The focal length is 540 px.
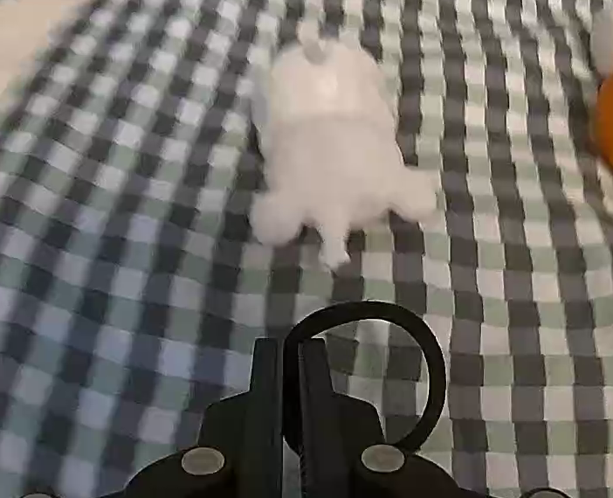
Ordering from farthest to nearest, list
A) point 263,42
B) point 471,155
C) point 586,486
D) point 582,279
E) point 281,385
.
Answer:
1. point 263,42
2. point 471,155
3. point 582,279
4. point 586,486
5. point 281,385

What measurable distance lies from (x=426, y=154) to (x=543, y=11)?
0.422ft

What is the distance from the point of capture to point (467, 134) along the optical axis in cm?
20.2

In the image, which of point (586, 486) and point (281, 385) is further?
point (586, 486)

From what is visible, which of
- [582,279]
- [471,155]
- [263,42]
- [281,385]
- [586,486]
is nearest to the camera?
[281,385]

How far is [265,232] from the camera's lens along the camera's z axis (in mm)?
161

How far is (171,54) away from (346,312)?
142mm

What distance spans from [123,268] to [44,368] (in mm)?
40

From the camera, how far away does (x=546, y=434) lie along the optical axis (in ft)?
0.442

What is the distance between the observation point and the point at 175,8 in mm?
226

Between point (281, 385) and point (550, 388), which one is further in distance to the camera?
point (550, 388)

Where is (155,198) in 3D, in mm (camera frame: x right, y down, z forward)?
(-51, -17, 178)

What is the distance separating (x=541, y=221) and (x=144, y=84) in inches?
6.32

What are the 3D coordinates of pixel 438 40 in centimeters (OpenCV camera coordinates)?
(6.2, -9.5, 23.0)

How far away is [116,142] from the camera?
188mm

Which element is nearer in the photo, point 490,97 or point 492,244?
point 492,244

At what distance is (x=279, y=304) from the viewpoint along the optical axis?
15.7cm

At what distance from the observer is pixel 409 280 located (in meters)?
0.163

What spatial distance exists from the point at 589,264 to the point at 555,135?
0.211ft

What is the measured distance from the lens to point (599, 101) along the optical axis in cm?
18.5

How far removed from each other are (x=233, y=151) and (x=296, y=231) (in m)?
0.050

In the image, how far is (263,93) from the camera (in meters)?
0.174

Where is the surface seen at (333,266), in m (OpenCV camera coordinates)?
(0.008, 0.005, 0.158)
